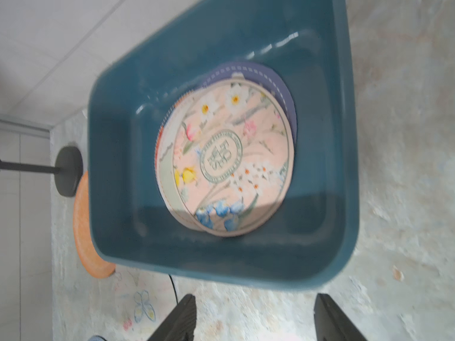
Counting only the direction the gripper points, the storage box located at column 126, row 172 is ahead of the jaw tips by 24.7 centimetres.
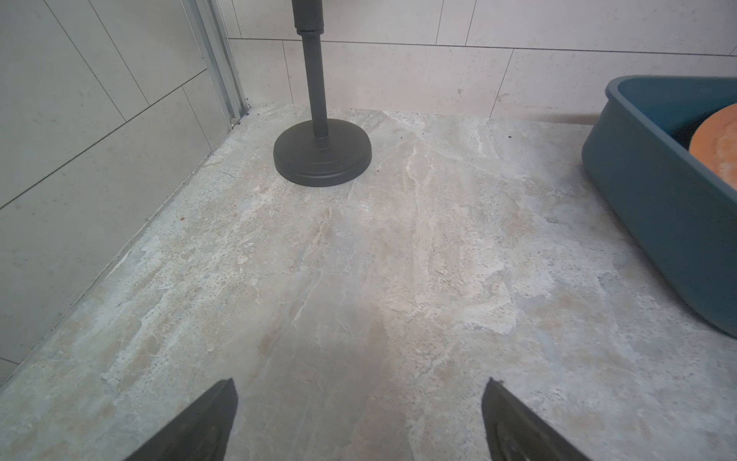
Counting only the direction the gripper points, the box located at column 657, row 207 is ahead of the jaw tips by 11.2 centimetres.
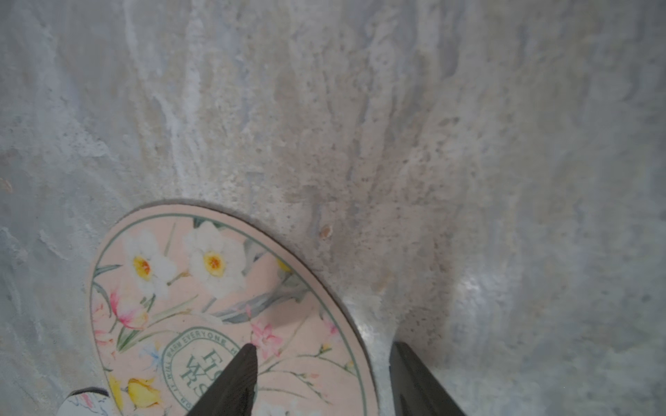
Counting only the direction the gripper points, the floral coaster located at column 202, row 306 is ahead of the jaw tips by 2.6 centimetres.
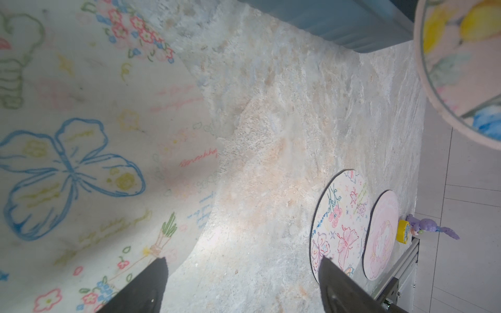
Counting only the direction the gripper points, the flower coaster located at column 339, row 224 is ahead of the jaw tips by 12.9 centimetres.
